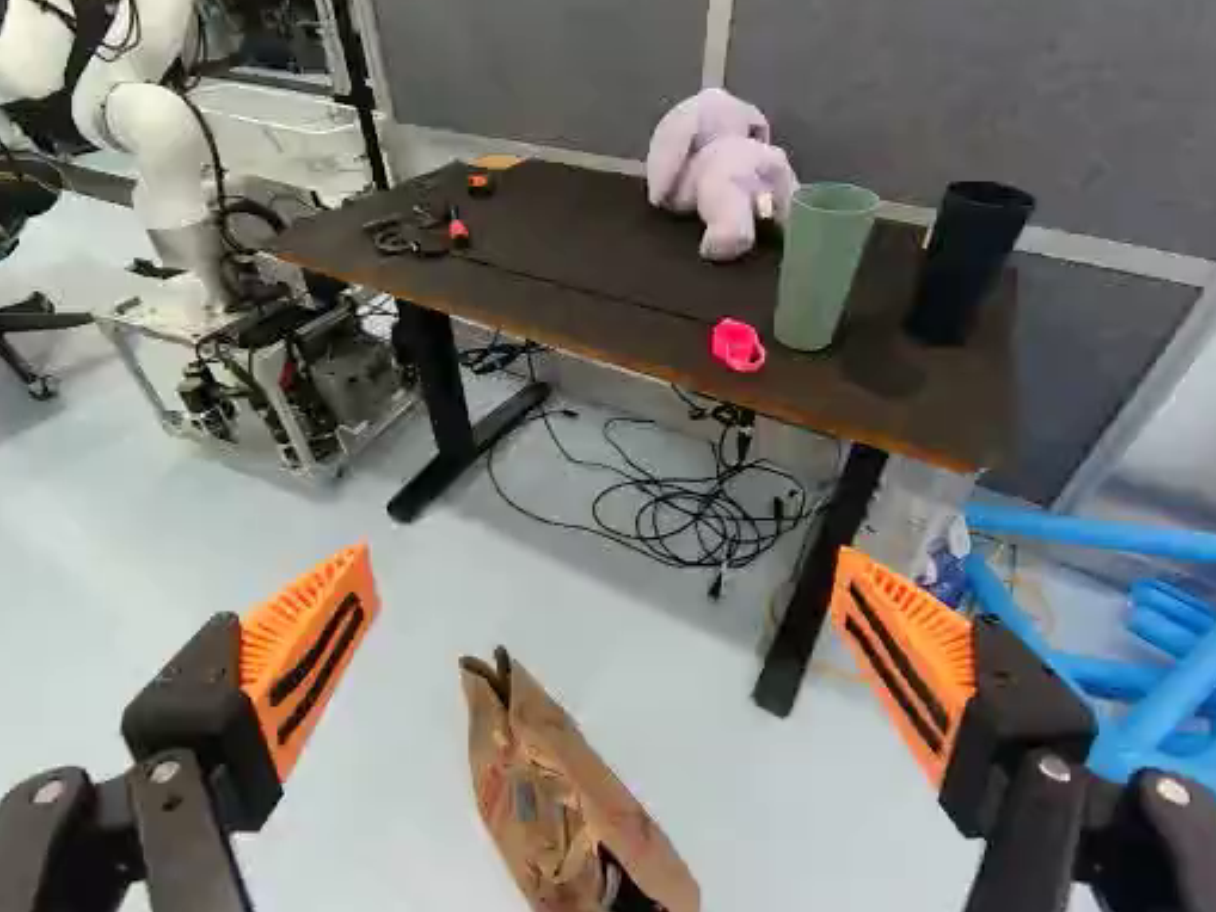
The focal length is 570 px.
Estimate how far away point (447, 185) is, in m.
1.133
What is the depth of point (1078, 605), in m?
1.145
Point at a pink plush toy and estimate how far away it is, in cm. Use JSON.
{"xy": [713, 163], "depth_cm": 86.0}
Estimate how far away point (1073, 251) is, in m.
0.914
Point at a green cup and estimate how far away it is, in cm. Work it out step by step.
Location: (830, 223)
Opposite edges: (788, 344), (841, 186)
Size in pixels = sqrt((841 - 788)^2 + (344 - 186)^2) = 167 px
True size ≈ 17.8 cm
Distance = focal length * true size / size in pixels = 570 * 17.8 / 167 = 60.8 cm
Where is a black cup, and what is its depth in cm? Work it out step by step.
Location: (983, 216)
Opposite edges: (929, 245), (997, 279)
Size in pixels = sqrt((997 - 929)^2 + (279 - 245)^2) = 76 px
True size ≈ 8.2 cm
Distance = focal length * true size / size in pixels = 570 * 8.2 / 76 = 61.5 cm
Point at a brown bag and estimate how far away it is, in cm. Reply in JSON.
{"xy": [608, 884], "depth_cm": 58.7}
